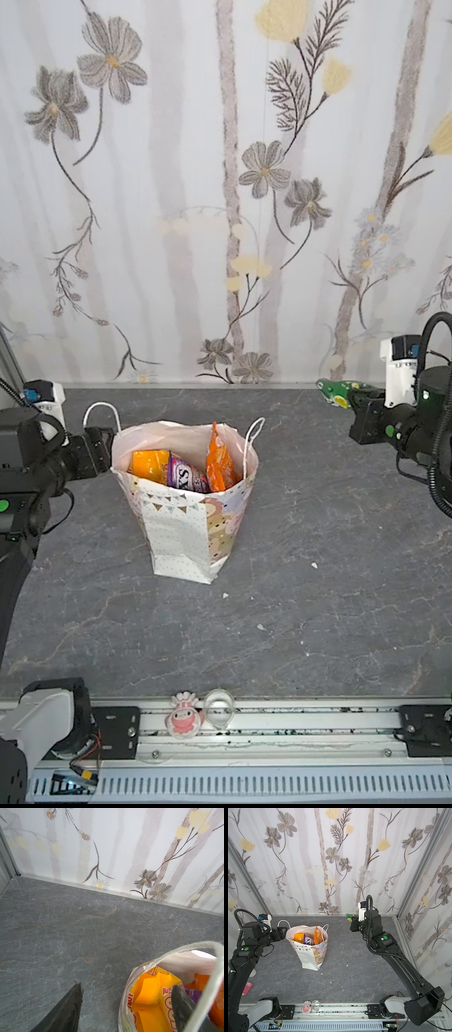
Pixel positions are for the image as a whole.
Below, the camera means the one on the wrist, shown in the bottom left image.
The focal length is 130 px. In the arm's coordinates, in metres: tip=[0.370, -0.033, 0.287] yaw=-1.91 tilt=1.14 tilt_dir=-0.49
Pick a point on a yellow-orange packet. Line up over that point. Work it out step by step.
Yellow-orange packet: pixel (153, 994)
Spot straight below the gripper: (89, 1011)
Gap right in the image ≈ 0.078 m
Gap up in the image ≈ 0.014 m
Image right, in the arm's axes = (cos(yaw), sin(yaw)) = (cos(-1.91), sin(-1.91)) = (-0.333, -0.943)
Image up, in the arm's axes = (-sin(yaw), cos(yaw)) = (0.943, -0.333)
Move = gap right × image right + gap up × image up = 0.078 × (-0.333, -0.943) + 0.014 × (0.943, -0.333) = (-0.013, -0.078) m
New position = tip + move = (0.370, -0.033) + (-0.013, -0.078) = (0.357, -0.111) m
Distance to move = √((-0.013)² + (-0.078)²) = 0.079 m
Already lined up (within 0.02 m)? 0.079 ≥ 0.02, so no
